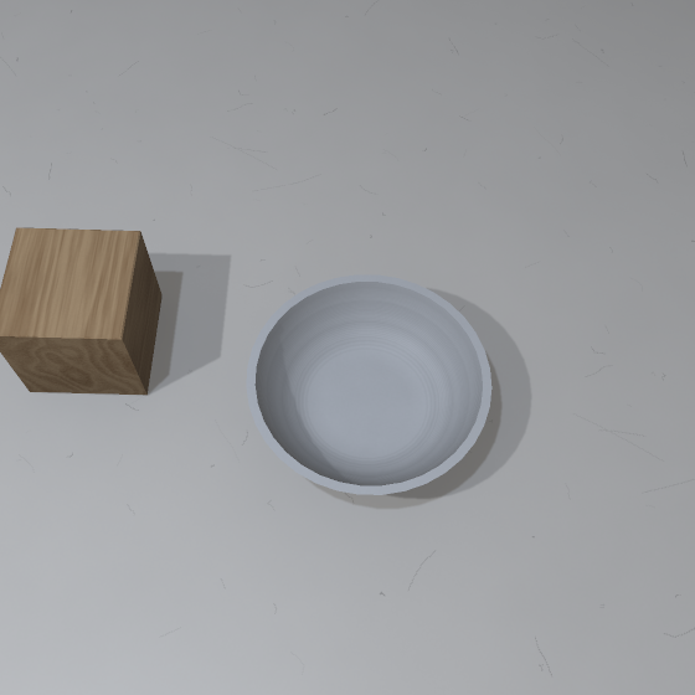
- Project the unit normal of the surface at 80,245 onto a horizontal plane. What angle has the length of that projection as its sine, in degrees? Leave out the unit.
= 0
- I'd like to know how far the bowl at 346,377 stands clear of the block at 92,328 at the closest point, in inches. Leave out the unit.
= 1.5
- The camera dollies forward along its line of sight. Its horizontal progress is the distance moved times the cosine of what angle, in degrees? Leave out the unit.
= 62
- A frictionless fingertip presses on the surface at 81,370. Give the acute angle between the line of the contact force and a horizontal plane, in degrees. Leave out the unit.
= 0
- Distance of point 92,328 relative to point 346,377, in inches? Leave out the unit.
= 3.5
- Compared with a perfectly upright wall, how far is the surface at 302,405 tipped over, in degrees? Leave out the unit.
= 69
